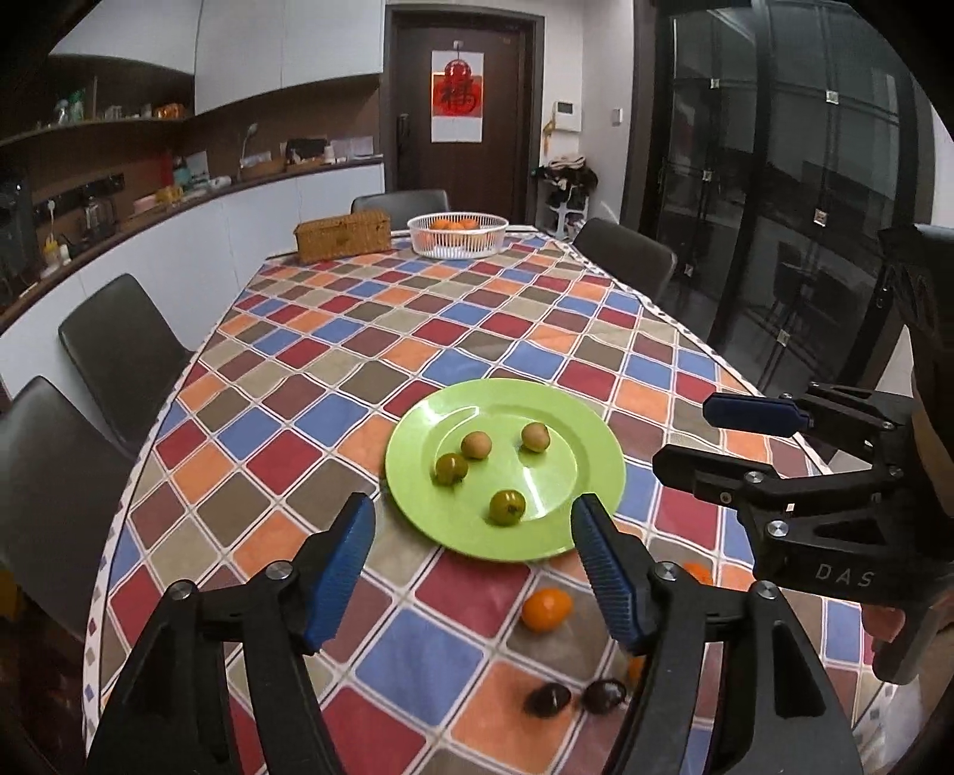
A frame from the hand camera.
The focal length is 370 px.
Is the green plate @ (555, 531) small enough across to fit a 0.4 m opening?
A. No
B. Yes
B
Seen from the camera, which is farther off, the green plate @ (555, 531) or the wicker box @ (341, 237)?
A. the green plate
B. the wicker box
B
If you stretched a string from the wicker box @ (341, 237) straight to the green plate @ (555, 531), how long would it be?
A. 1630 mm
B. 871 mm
B
